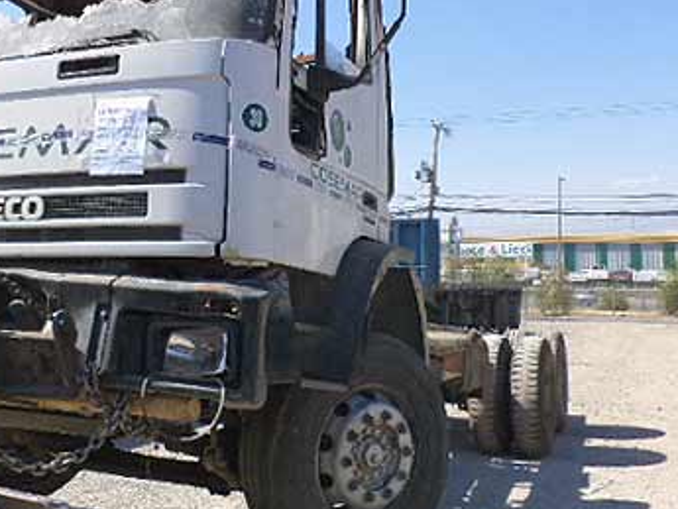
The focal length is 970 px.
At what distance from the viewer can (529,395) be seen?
8661 millimetres

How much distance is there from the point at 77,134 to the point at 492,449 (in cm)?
607

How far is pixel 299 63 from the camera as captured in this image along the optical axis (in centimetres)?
428

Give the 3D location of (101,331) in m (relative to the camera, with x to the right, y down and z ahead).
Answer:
(-0.84, 0.27, 3.38)

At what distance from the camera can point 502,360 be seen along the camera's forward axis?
8.92m

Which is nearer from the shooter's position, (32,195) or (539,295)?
(32,195)

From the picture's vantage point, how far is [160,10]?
4021 millimetres

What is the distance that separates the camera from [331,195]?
4473 millimetres

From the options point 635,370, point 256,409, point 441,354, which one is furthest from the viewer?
point 635,370

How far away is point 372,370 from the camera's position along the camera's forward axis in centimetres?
425

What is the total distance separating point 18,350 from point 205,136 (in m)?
1.05

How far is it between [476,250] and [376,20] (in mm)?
75455

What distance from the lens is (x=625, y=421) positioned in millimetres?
11428

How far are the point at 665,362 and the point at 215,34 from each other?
1742 cm

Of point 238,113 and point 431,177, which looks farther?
point 431,177

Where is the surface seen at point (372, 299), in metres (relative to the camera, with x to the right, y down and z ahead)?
(0.14, 0.20, 4.29)

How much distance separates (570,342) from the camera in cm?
2640

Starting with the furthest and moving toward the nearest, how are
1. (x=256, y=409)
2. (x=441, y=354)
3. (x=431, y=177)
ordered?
(x=431, y=177) > (x=441, y=354) > (x=256, y=409)

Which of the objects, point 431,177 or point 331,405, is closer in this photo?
point 331,405

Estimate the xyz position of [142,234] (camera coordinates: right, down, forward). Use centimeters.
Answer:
(-74, -7, 362)

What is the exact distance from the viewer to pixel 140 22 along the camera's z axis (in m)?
4.00

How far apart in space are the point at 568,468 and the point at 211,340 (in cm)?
577

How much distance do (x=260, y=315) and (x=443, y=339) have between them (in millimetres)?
4084
